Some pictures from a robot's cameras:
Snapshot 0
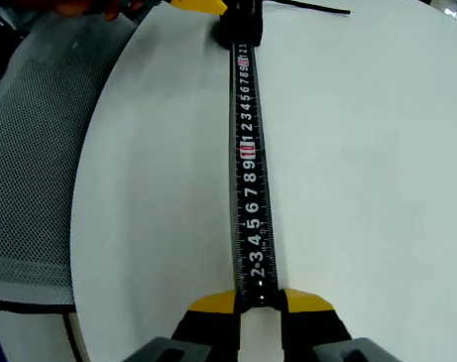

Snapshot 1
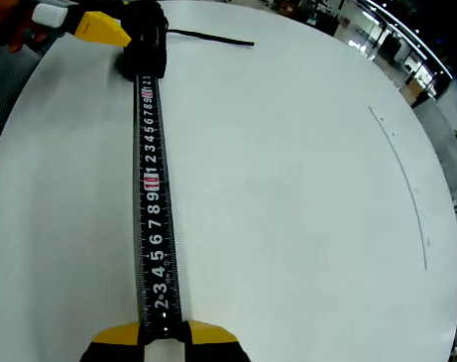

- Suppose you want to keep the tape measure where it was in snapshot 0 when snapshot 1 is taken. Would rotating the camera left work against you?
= no
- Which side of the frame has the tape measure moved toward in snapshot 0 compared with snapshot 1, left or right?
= right
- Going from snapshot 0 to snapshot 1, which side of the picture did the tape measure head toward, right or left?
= left
